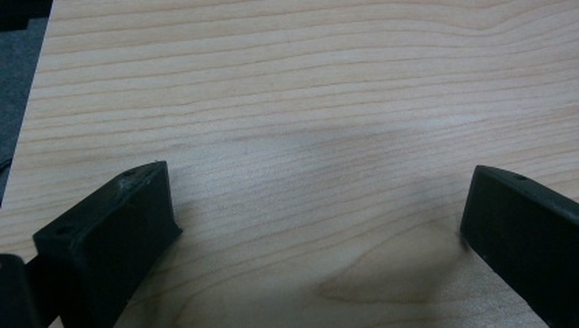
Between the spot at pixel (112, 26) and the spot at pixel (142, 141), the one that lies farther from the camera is the spot at pixel (112, 26).
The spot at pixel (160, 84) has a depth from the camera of 0.121 meters.
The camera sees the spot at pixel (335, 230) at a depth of 0.097 meters.
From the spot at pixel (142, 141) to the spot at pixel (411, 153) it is 0.100 meters.
